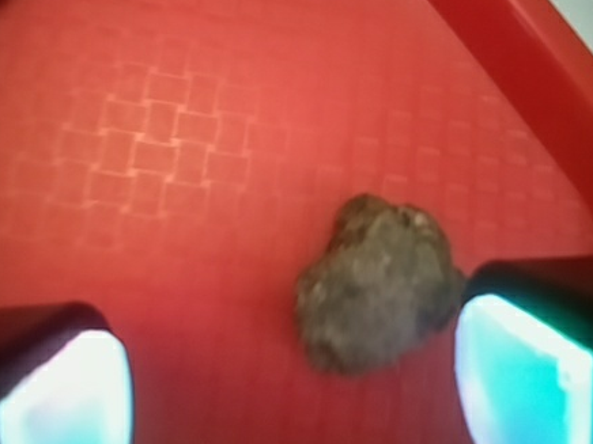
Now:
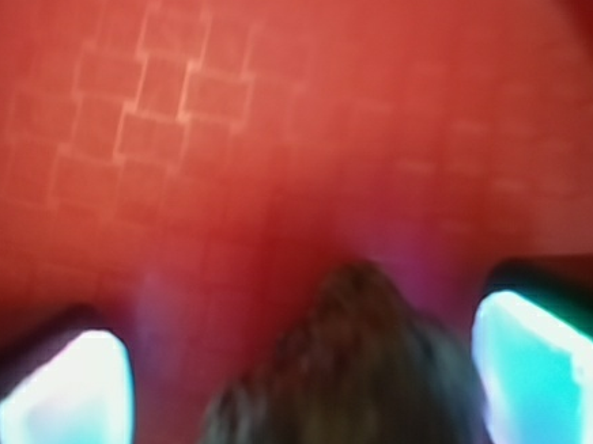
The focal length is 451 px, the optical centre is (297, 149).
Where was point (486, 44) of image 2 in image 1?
[407, 61]
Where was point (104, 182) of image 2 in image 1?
[165, 160]
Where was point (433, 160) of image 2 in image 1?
[379, 136]
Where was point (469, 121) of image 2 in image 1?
[400, 110]
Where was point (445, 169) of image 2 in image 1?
[387, 141]
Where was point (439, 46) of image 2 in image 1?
[377, 64]
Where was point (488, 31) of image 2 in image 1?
[408, 53]
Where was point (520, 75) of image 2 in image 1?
[431, 80]
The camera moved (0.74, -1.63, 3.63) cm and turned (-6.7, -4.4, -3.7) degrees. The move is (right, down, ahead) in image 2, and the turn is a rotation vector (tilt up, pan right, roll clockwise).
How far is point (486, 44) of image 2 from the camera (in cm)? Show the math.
Same point in image 1: (407, 61)
Lens distortion: small
Corrected for the turn = (407, 61) rotated by (6.7, 4.4, 3.7) degrees = (456, 11)
Shift in y = 11 - 44 = -33 px
Pixels from centre = 11 - 149 = -138 px
Depth = (focal length · move down - pixels from centre · move ahead) / shift = (451 · (-1.63) - (-138) · 3.63) / (-33) = (-735.13 - (-500.94)) / (-33) = -234.19 / (-33) = 7.1 cm
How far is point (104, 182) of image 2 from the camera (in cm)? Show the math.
Same point in image 1: (165, 160)
Lens distortion: small
Corrected for the turn = (165, 160) rotated by (6.7, 4.4, 3.7) degrees = (203, 100)
Shift in x = 203 - 104 = 99 px
Pixels from centre = 203 - 297 = -94 px
Depth = (focal length · move right - pixels from centre · move ahead) / shift = (451 · 0.74 - (-94) · 3.63) / 99 = (333.74 - (-341.22)) / 99 = 674.96 / 99 = 6.8 cm
